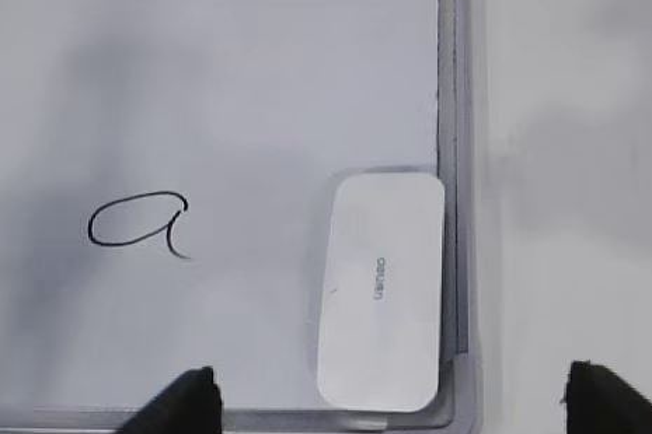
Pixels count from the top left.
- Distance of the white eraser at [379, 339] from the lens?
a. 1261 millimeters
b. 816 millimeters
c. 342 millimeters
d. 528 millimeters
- c.
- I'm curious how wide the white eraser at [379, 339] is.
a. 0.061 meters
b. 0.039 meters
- a.
